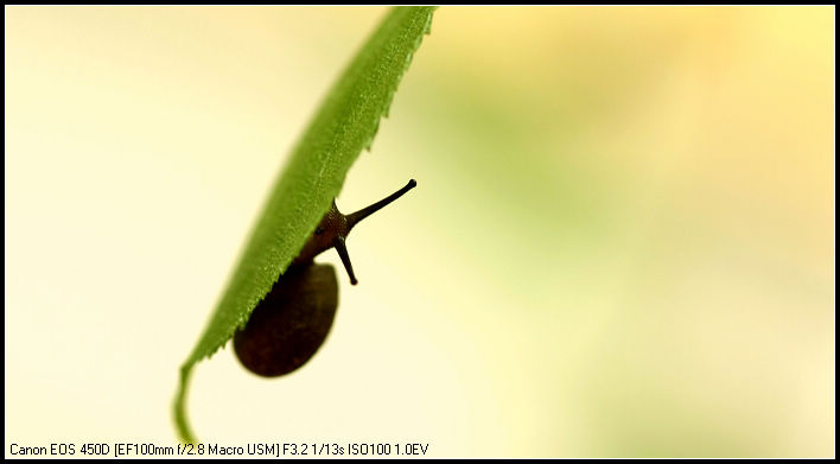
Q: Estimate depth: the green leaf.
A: Close to 11.2 centimeters.
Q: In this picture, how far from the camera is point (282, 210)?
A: Somewhere near 11.0 centimeters.
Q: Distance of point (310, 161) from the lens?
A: About 11.0 centimeters.
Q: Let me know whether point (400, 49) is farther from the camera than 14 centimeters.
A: No.
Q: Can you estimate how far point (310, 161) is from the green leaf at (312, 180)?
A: Approximately 0.2 centimeters.
